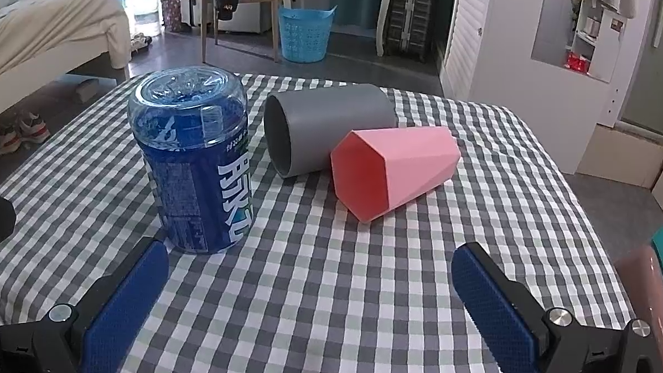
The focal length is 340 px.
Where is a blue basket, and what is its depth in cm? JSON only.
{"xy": [304, 30], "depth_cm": 196.6}
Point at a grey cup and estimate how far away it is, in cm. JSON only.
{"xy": [306, 122], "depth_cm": 26.0}
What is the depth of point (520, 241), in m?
0.235
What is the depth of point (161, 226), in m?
0.233
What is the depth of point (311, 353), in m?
0.160
